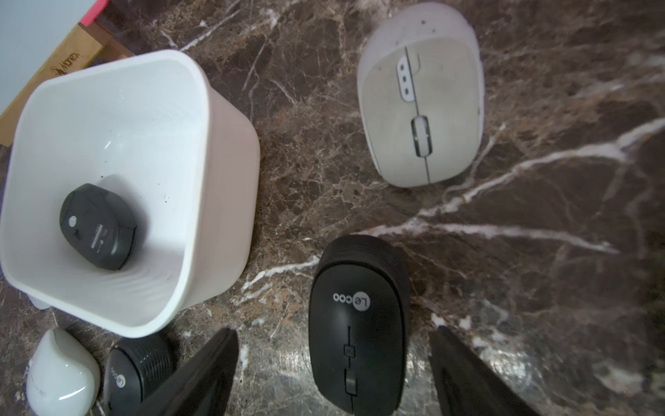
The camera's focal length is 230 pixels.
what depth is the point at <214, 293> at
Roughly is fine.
The point at <214, 293> is at a depth of 0.17 meters.
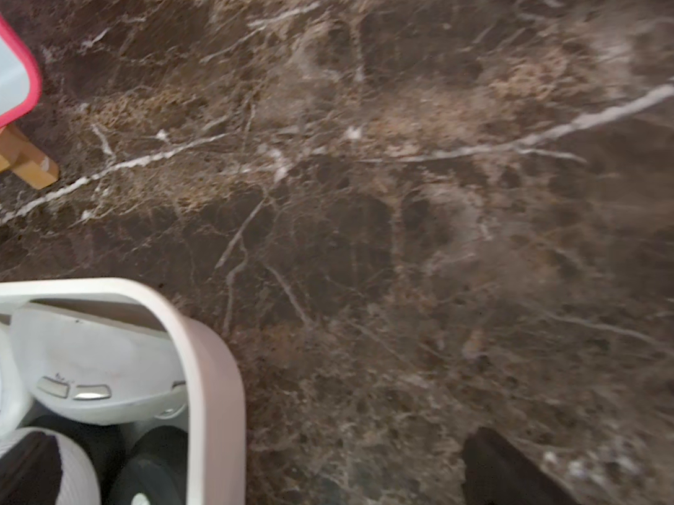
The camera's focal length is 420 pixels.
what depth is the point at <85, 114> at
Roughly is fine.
The point at <85, 114> is at a depth of 0.27 meters.
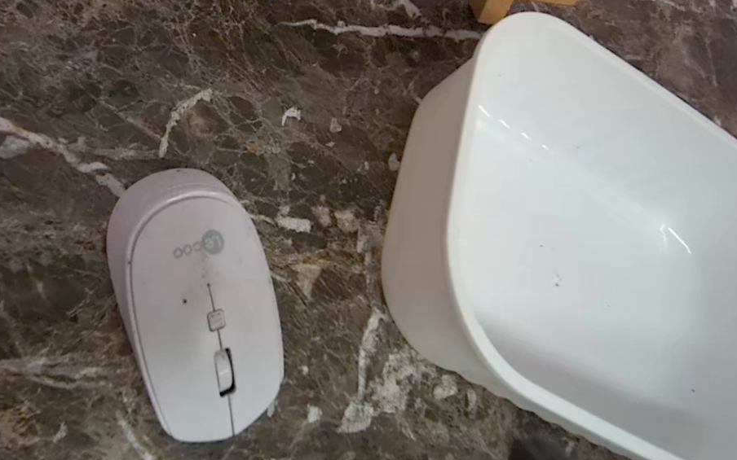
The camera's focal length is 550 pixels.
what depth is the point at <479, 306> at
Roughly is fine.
The point at <479, 306> is at a depth of 0.30 meters.
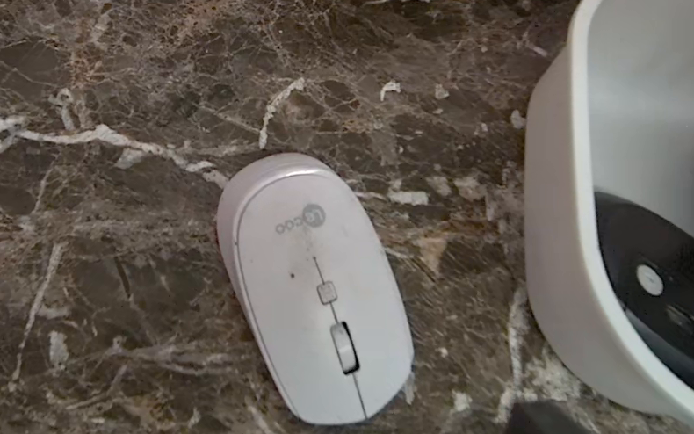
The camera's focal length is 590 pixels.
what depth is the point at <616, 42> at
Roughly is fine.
The point at <616, 42> is at a depth of 0.29 meters.
